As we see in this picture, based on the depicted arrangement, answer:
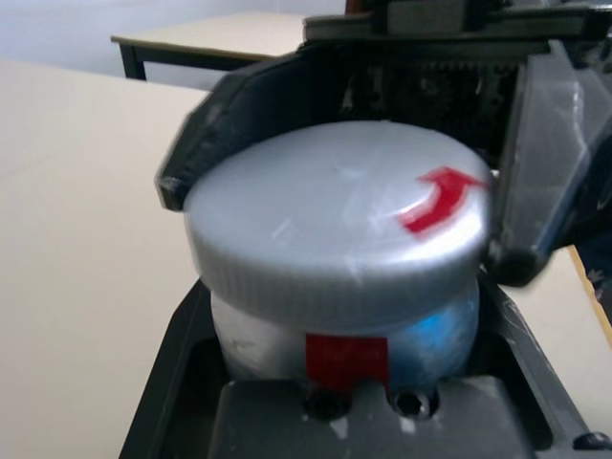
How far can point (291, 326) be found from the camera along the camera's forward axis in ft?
0.198

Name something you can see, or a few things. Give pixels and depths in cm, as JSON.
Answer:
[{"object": "silvery-white bottle", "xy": [420, 329], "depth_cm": 6.4}]

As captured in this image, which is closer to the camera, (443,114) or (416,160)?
(416,160)

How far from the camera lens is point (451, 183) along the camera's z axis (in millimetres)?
70

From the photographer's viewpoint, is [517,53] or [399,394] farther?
[517,53]

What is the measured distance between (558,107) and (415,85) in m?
0.065

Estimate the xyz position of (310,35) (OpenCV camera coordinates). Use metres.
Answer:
(-0.001, -0.073, 0.137)

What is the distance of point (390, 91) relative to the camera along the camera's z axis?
134 mm

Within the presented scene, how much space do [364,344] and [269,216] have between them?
1.08 inches

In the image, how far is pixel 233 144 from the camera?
9.6cm

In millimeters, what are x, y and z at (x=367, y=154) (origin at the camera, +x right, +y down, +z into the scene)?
(12, -17, 82)

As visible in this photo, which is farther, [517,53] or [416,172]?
[517,53]

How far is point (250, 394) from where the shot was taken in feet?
0.200

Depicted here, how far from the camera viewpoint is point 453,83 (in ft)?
0.403

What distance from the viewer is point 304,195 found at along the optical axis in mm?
72

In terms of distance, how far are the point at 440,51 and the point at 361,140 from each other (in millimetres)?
58

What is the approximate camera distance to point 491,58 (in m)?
0.116
